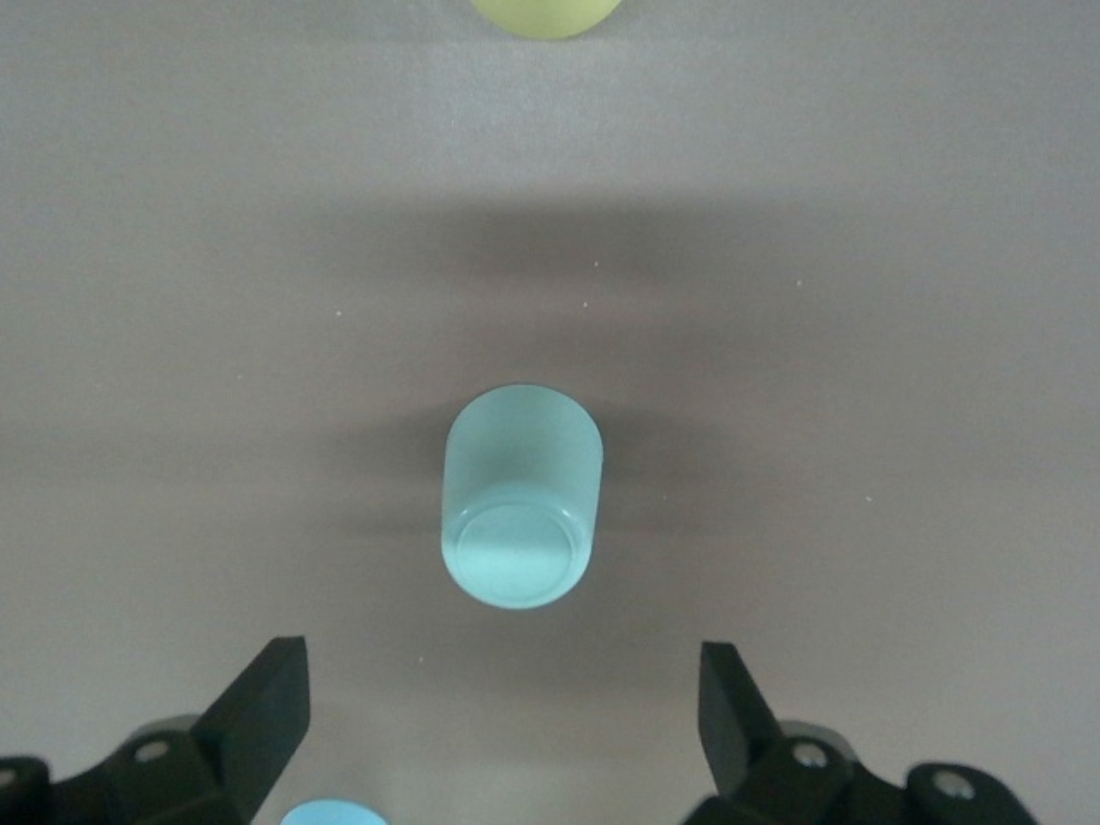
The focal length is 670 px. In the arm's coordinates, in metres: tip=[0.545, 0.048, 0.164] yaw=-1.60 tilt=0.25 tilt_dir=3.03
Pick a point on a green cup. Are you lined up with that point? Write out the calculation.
Green cup: pixel (519, 499)
Going straight down, the gripper lands at: (526, 498)
Offset right in the image ≈ -0.002 m
Offset up in the image ≈ 0.000 m
Image right, in the arm's axes = (cos(yaw), sin(yaw)) = (cos(-1.60), sin(-1.60)) = (-0.029, -1.000)
Image up, in the arm's axes = (-sin(yaw), cos(yaw)) = (1.000, -0.029)
Move = offset right × image right + offset up × image up = -0.002 × (-0.029, -1.000) + 0.000 × (1.000, -0.029) = (0.000, 0.002) m
Goal = tip + move = (0.545, 0.048) + (0.000, 0.002) = (0.545, 0.050) m
Distance to move = √(0.000² + 0.002²) = 0.002 m
Lined up (within 0.02 m)? 0.002 < 0.02, so yes
